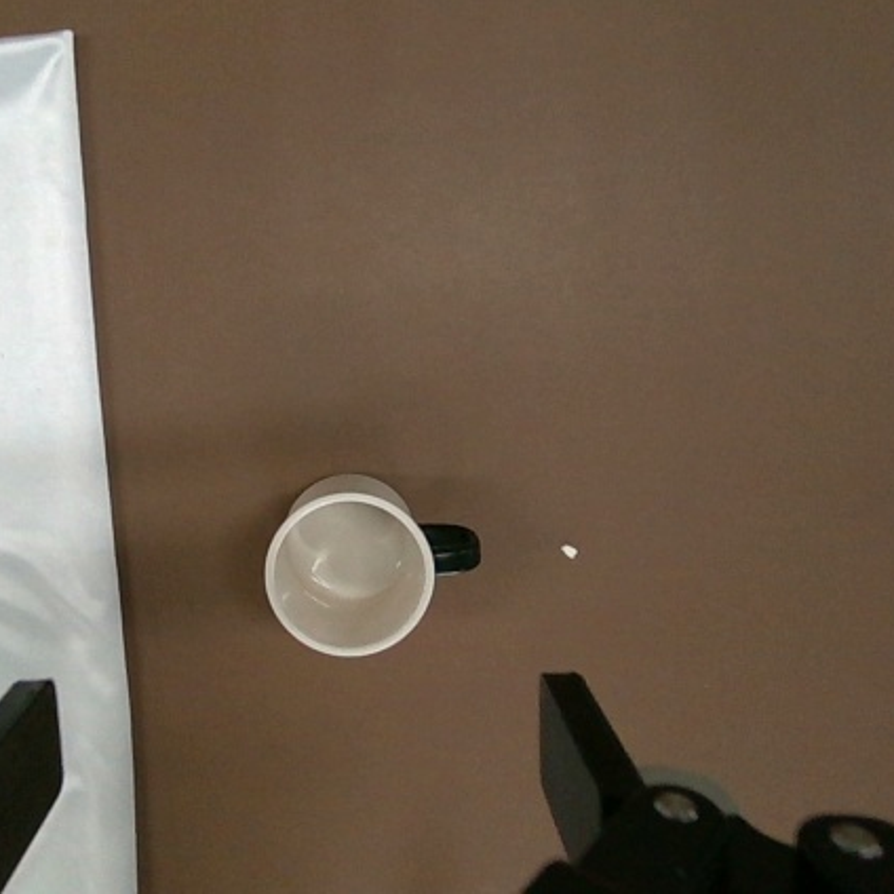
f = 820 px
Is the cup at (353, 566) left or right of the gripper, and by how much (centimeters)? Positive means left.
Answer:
-1.3
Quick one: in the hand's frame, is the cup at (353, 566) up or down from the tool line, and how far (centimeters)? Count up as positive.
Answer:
-10.0
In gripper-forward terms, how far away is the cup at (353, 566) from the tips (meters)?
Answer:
0.370
